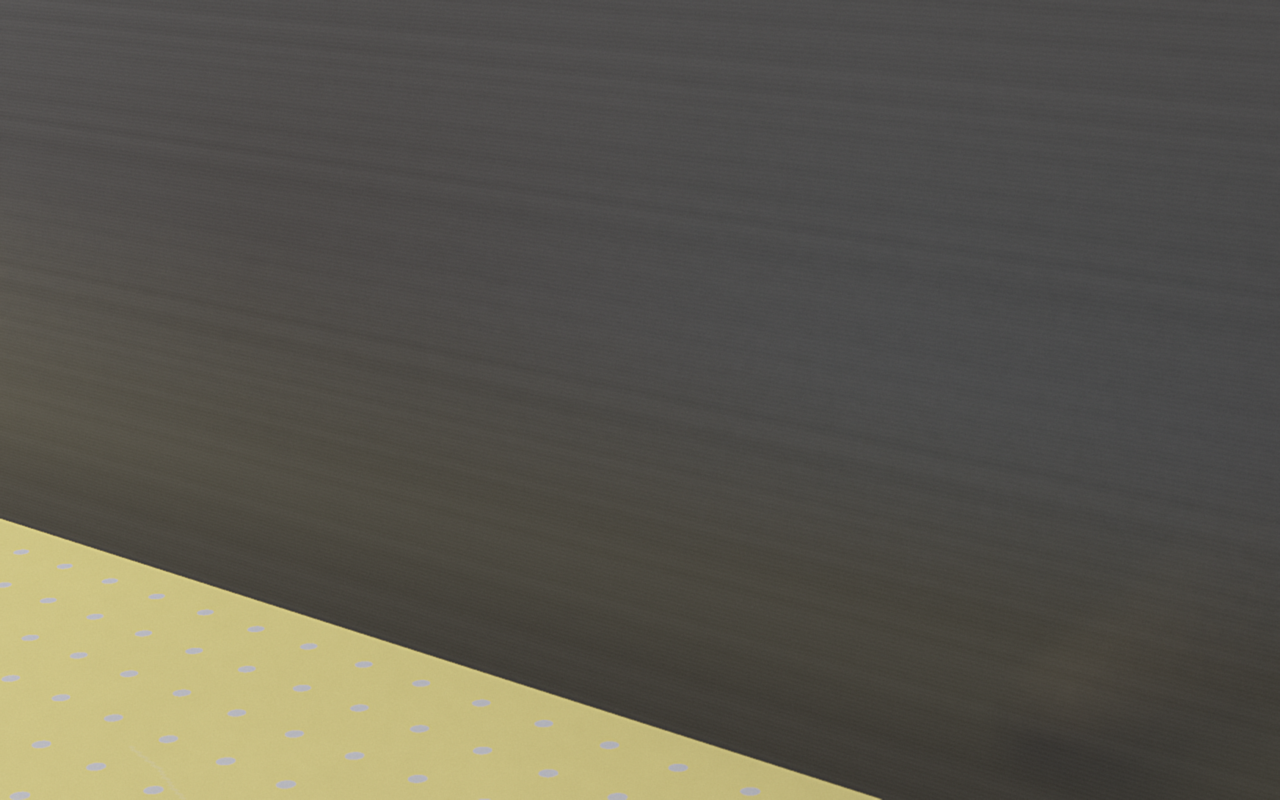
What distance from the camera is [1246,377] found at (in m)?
0.291

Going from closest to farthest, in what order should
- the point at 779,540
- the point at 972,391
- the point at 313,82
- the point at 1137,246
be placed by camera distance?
the point at 1137,246 < the point at 972,391 < the point at 779,540 < the point at 313,82

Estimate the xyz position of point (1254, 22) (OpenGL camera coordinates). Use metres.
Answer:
(0.071, 0.043, -0.281)

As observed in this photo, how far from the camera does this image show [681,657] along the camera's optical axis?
14.25 inches

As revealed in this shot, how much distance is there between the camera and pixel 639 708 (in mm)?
370

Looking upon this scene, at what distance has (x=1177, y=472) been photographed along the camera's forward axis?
0.300m

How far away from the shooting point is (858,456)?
0.332 metres

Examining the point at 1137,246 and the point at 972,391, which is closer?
the point at 1137,246

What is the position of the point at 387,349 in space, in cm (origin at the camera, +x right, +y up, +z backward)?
(-4.0, 0.8, -39.1)

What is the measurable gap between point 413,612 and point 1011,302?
13.1cm

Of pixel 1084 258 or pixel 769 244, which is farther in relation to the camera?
pixel 769 244

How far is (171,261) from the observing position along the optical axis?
1.388 ft

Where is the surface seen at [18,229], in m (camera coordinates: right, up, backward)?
(-0.114, 0.031, -0.451)

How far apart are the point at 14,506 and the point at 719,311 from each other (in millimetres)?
186

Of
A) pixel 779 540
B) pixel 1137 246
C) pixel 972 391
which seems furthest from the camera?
pixel 779 540

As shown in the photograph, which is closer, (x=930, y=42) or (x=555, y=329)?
(x=930, y=42)

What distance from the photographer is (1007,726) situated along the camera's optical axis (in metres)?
0.325

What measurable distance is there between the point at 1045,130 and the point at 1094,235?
14 mm

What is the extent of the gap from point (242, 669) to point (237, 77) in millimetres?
96

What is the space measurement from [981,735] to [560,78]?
11.1 centimetres

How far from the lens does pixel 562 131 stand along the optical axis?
356 millimetres

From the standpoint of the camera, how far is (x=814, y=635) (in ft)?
1.129
